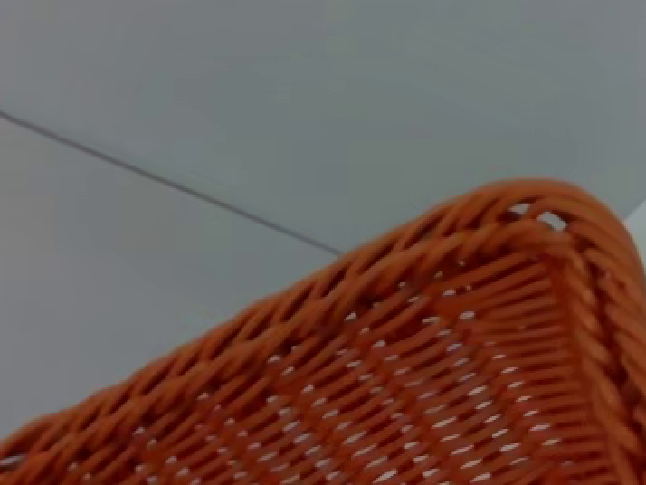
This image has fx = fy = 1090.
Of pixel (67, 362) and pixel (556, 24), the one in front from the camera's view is pixel (556, 24).
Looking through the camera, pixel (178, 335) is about 54.0cm away.
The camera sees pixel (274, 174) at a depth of 44.2cm.
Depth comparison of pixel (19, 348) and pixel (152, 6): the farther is pixel (19, 348).
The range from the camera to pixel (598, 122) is 39.3cm.
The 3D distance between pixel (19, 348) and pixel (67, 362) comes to 2.5cm.
